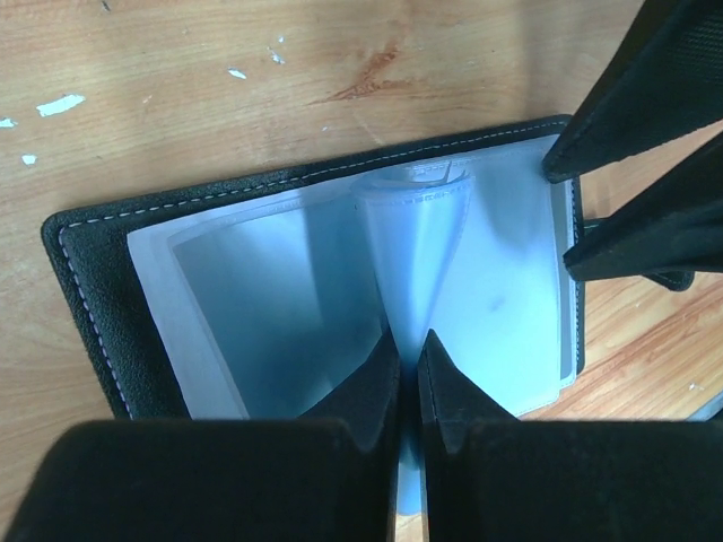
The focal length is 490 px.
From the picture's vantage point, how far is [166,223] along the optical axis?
12.1 cm

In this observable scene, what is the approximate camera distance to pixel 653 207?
0.103m

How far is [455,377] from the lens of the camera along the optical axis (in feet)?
0.329

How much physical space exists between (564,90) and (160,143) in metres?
0.131

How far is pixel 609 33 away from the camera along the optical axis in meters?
0.168

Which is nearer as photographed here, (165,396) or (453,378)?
(453,378)

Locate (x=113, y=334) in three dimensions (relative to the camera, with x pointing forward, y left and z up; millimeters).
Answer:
(121, 58, -15)

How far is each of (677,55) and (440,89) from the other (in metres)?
0.064

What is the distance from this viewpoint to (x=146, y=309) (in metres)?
0.123

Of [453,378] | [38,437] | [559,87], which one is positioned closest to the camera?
[453,378]

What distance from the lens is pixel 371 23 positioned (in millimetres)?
134

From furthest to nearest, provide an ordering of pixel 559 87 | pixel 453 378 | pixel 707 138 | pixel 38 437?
pixel 707 138, pixel 559 87, pixel 38 437, pixel 453 378

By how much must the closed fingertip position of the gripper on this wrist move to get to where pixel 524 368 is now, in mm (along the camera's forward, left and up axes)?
(24, -43, -16)

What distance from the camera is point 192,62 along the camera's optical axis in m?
0.120

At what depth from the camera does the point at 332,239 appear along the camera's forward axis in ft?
0.447

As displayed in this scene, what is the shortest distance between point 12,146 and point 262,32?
60 millimetres

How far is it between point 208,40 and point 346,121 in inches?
1.52

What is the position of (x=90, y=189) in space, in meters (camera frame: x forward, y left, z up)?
(0.118, 0.061, 0.019)

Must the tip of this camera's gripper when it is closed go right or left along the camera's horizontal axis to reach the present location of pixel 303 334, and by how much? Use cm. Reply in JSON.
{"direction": "left", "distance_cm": 3.2}

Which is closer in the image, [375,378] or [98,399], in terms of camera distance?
[375,378]

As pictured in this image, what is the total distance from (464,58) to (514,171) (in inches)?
1.51

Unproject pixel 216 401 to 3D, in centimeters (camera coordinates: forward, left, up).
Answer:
(13.2, 3.7, -3.4)

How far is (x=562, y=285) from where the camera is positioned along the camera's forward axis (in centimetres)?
17.1

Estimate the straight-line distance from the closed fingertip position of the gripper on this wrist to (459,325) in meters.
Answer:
0.018

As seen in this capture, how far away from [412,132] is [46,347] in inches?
4.29

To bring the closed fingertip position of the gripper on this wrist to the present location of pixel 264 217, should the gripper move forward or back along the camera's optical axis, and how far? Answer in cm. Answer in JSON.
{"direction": "back", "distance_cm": 2.0}
